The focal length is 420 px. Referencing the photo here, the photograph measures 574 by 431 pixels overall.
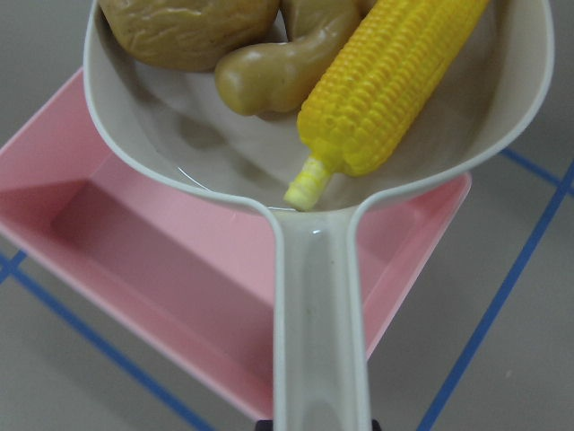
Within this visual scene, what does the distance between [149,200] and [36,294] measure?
0.446 feet

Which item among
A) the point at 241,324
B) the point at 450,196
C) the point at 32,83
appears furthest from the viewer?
the point at 32,83

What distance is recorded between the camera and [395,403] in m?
0.37

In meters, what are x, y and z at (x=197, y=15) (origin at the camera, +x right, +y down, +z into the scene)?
(-0.042, -0.094, 0.194)

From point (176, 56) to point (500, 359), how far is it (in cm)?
36.6

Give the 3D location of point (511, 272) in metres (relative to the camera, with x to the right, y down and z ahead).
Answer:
(0.215, 0.052, 0.400)

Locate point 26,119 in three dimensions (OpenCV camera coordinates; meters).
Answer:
(-0.282, -0.106, 0.449)

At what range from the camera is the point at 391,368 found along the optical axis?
37.5cm

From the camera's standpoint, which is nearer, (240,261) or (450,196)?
(450,196)

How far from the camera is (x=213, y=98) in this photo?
0.23 m

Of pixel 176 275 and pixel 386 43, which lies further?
pixel 176 275

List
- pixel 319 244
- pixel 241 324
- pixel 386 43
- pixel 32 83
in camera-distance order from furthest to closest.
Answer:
1. pixel 32 83
2. pixel 241 324
3. pixel 386 43
4. pixel 319 244

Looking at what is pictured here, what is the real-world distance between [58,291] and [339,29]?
0.35 m

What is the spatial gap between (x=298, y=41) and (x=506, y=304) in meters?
0.32

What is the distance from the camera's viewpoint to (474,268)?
40.2 centimetres

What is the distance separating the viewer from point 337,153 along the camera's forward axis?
0.18 m

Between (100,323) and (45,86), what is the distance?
272 mm

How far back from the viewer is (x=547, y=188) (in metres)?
0.43

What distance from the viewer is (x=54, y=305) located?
15.42 inches

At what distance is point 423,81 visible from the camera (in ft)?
0.61

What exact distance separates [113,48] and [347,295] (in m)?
0.17

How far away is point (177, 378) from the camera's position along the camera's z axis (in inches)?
14.67
